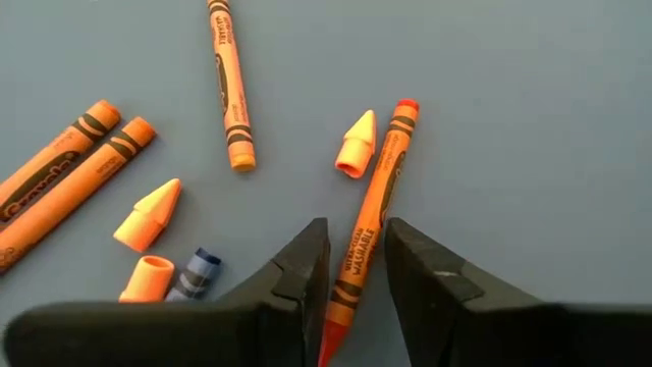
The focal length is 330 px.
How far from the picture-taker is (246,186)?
11.4 cm

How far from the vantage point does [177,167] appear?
0.115 meters

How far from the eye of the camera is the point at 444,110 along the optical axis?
0.414ft

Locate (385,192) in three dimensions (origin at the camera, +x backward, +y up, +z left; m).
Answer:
(-0.110, -0.003, -0.020)

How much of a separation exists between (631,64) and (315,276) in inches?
6.26

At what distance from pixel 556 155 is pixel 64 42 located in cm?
19.5

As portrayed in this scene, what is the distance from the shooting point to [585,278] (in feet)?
0.349

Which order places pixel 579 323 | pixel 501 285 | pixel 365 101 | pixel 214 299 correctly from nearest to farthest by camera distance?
1. pixel 579 323
2. pixel 501 285
3. pixel 214 299
4. pixel 365 101

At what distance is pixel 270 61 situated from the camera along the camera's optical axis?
0.430ft

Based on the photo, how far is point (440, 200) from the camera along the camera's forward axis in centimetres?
11.4

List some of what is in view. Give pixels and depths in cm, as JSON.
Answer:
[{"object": "orange crayon", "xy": [369, 209], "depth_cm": 10.9}]

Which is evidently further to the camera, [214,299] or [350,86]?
[350,86]

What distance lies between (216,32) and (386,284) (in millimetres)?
112

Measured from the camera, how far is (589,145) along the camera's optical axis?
4.83 inches

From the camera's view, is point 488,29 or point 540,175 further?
point 488,29

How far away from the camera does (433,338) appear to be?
2.82 inches

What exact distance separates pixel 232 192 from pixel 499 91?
0.109m

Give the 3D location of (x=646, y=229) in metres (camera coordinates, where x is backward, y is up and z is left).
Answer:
(-0.112, -0.016, -0.110)
